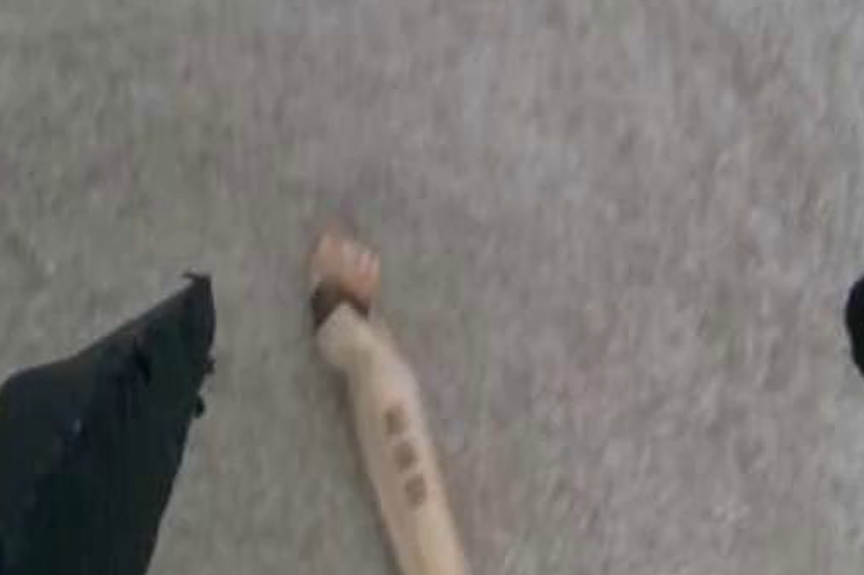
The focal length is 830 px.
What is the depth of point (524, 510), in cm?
24.5
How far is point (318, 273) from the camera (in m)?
0.225
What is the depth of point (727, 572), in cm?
27.3
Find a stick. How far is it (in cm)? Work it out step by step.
Location: (419, 529)
Edge pixels: (394, 559), (459, 539)
Apparent span = √((459 - 394)² + (559 - 539)²) = 68 px
Real span ≈ 1.8 cm
Depth = focal length × real span / apparent span = 830 × 1.8 / 68 = 22.0 cm
